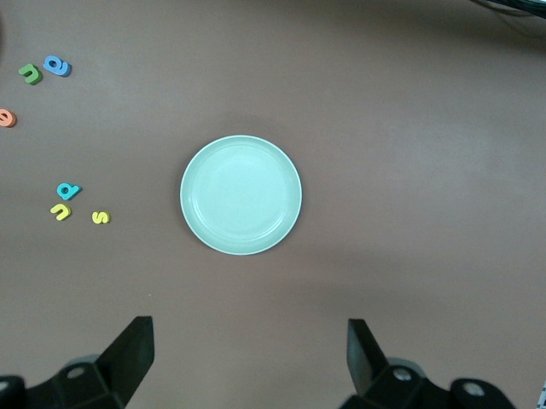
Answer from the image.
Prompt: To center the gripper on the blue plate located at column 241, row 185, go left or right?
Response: left

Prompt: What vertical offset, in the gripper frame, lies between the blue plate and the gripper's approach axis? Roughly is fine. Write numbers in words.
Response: up: two inches

